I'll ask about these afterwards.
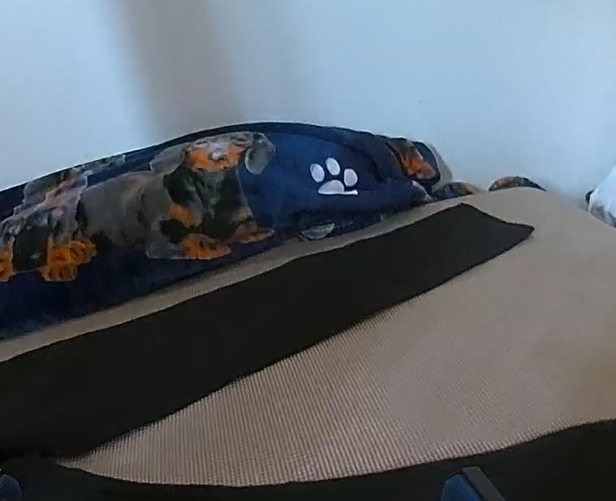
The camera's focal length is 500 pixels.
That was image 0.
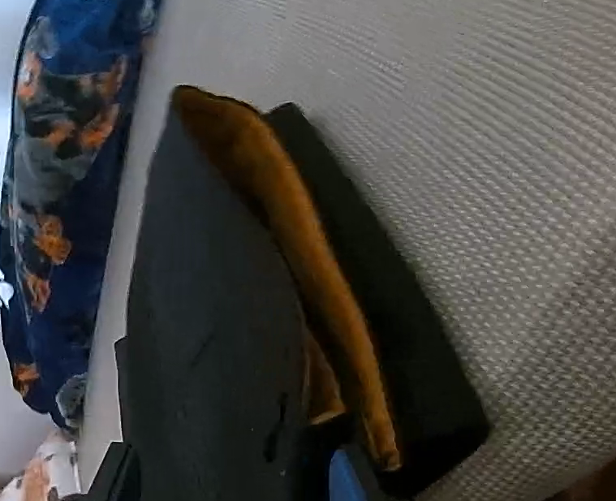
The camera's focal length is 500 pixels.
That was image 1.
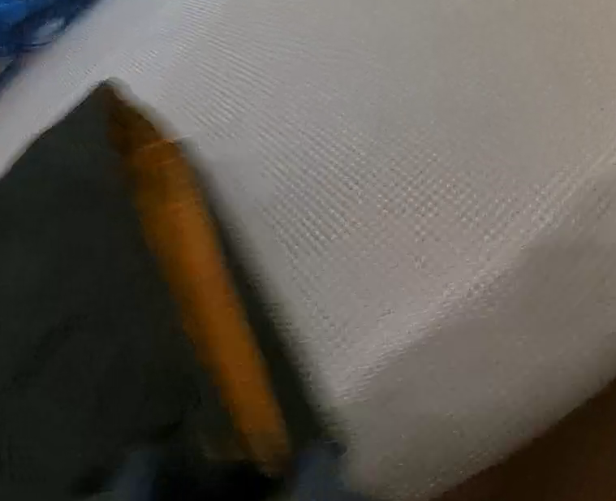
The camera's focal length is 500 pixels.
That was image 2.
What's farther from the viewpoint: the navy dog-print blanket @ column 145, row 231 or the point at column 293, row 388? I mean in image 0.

The navy dog-print blanket @ column 145, row 231 sits farther back.

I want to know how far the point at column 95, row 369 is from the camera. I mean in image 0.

46.1 cm.

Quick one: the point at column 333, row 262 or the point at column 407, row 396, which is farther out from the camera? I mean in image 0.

The farther one is the point at column 333, row 262.

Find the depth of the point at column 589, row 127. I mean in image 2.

Around 17.8 cm.

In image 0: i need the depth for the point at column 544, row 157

Around 83.2 cm.

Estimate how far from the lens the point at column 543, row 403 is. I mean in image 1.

Roughly 12.3 cm.

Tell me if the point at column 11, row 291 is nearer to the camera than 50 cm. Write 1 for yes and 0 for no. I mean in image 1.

0

